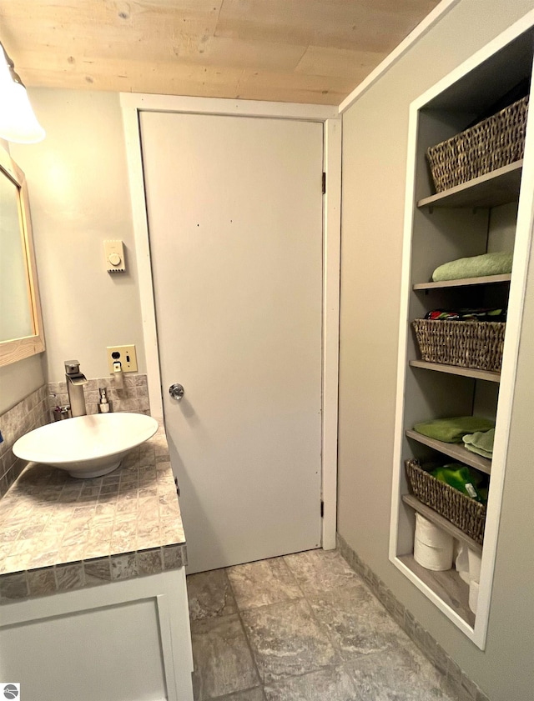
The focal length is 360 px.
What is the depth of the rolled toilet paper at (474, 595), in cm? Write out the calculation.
Endpoints: (474, 580), (472, 613)
Physical size ≈ 10.3 cm
Size in pixels = √((474 - 472)² + (613 - 580)²) = 33 px
Depth = focal length × physical size / size in pixels = 360 × 10.3 / 33 = 112.4 cm
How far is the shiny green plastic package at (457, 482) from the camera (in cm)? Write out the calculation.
Endpoints: (431, 471), (487, 502)
Physical size ≈ 21.2 cm
Size in pixels = √((487 - 431)² + (502 - 471)²) = 64 px
Depth = focal length × physical size / size in pixels = 360 × 21.2 / 64 = 119.2 cm
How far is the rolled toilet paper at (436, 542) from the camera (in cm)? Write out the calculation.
Endpoints: (425, 518), (425, 569)
Physical size ≈ 19.0 cm
Size in pixels = 569 - 518 = 51 px
Depth = focal length × physical size / size in pixels = 360 × 19.0 / 51 = 134.1 cm
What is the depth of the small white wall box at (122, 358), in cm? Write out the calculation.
Endpoints: (107, 359), (137, 359)
Physical size ≈ 12.6 cm
Size in pixels = 137 - 107 = 30 px
Depth = focal length × physical size / size in pixels = 360 × 12.6 / 30 = 151.2 cm
